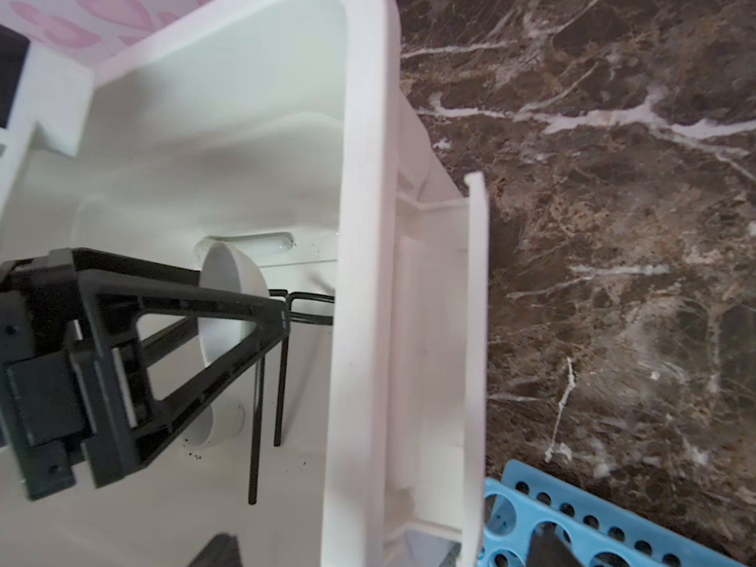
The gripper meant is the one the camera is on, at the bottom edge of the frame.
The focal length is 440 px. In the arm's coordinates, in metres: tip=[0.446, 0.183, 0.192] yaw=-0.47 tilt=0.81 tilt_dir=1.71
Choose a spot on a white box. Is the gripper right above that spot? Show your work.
White box: pixel (368, 115)
Where the gripper would land: (437, 518)
Gap right in the image ≈ -0.006 m
Gap up in the image ≈ 0.101 m
Image right, in the arm's axes = (cos(yaw), sin(yaw)) = (cos(-0.47), sin(-0.47)) = (0.892, -0.453)
Image up, in the arm's axes = (-sin(yaw), cos(yaw)) = (0.453, 0.892)
Move = gap right * image right + gap up * image up = -0.006 * (0.892, -0.453) + 0.101 * (0.453, 0.892) = (0.040, 0.093) m
New position = tip + move = (0.446, 0.183) + (0.040, 0.093) = (0.486, 0.276) m
Length of the move = sqrt(0.040^2 + 0.093^2) = 0.101 m
Lined up (within 0.02 m)? 0.101 >= 0.02, so no
